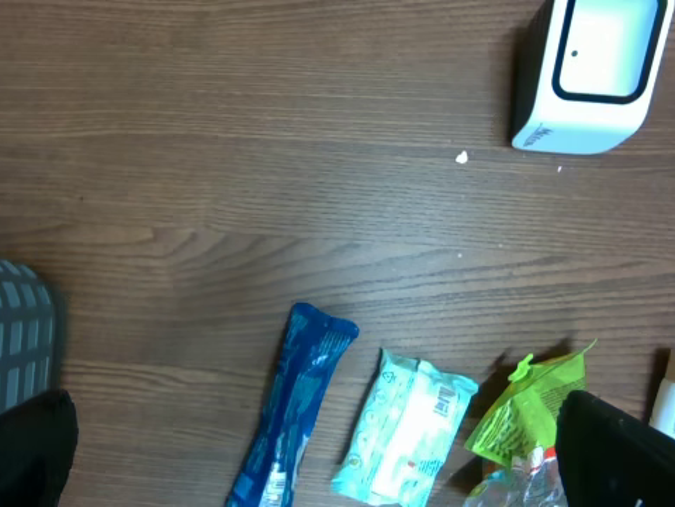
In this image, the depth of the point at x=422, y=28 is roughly 0.431 m.
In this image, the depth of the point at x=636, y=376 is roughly 0.418 m.
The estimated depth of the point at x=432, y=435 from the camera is 0.375 m.
